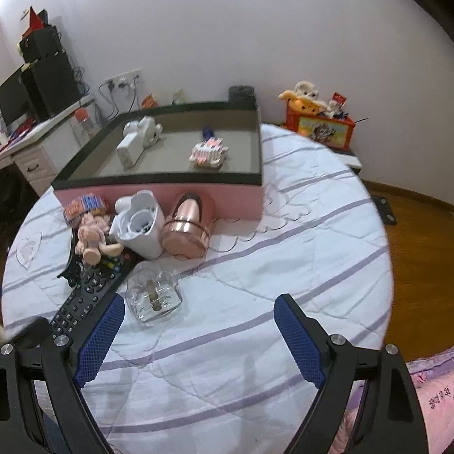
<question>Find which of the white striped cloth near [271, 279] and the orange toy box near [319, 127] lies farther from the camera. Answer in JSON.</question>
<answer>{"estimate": "orange toy box"}</answer>
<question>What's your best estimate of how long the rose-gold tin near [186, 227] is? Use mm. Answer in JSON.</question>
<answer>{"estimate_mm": 64}</answer>
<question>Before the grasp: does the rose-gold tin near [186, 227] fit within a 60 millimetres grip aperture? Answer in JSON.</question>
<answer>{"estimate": true}</answer>
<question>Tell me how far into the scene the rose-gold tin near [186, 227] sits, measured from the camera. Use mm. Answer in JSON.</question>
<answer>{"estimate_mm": 189}</answer>
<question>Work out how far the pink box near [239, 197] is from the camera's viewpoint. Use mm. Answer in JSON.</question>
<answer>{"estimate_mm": 208}</answer>
